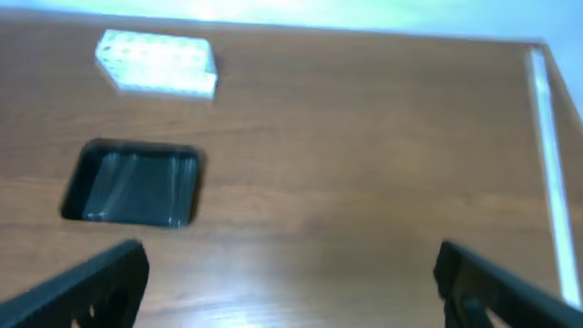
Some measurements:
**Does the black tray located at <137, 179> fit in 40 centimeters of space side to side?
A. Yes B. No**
A

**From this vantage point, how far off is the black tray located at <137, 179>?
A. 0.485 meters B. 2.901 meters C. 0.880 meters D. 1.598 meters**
A

